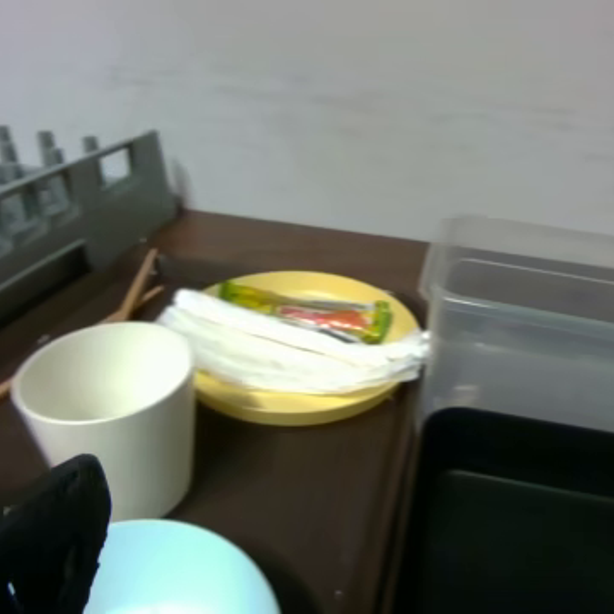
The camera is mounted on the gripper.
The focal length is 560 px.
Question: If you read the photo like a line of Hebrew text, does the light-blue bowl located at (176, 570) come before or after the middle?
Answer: After.

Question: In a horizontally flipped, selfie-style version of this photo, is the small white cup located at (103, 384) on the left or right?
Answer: Right.

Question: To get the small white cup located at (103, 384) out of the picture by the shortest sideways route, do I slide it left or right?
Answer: Left.

